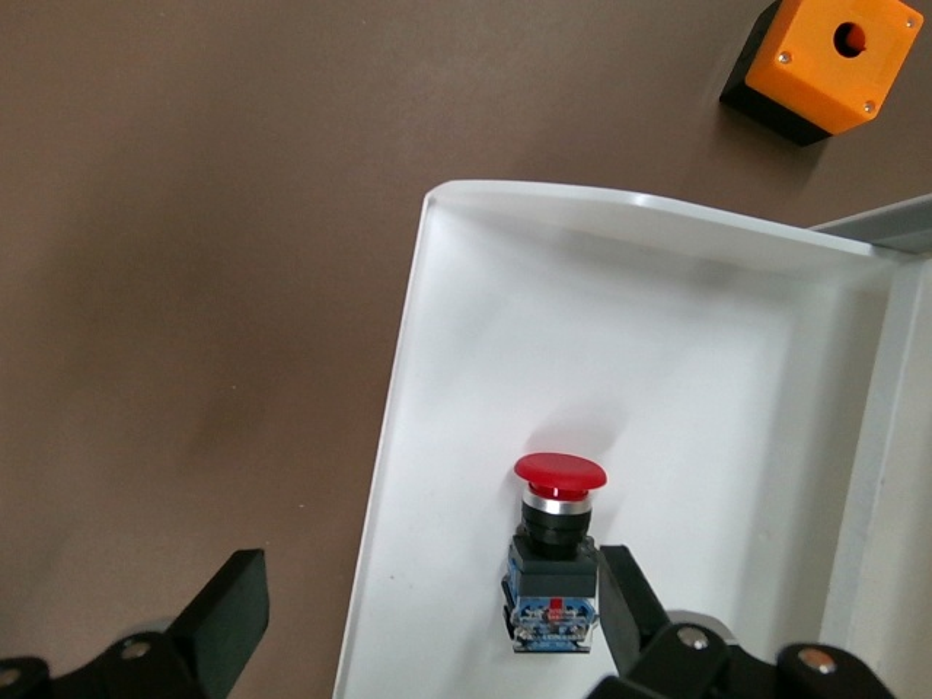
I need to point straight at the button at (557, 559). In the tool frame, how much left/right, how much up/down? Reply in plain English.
Move the gripper 0.047 m right and 0.032 m down.
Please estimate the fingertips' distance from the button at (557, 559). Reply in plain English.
About 0.084 m straight-line.
